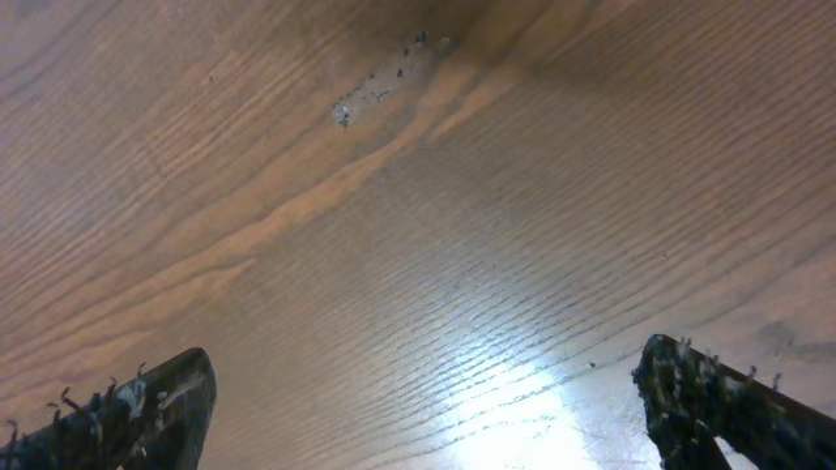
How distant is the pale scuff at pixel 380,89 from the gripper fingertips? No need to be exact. 198 millimeters
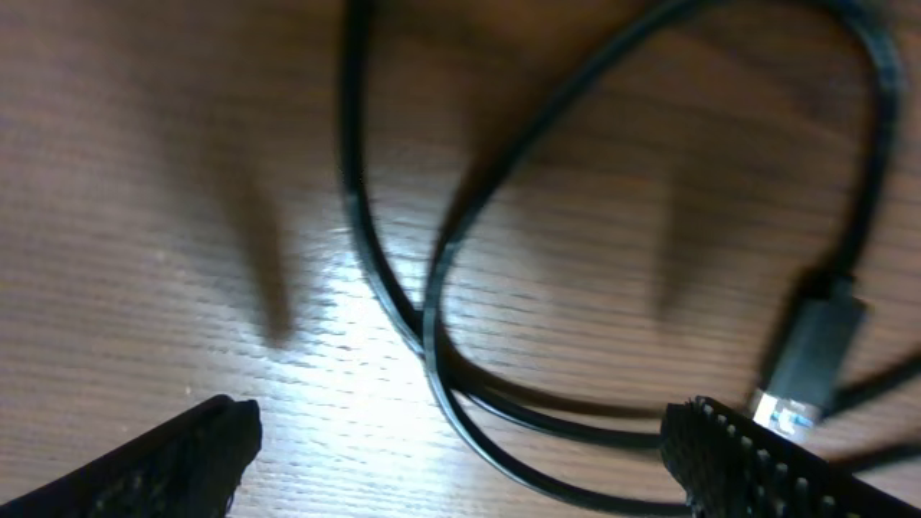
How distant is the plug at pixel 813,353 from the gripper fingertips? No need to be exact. 87 millimeters
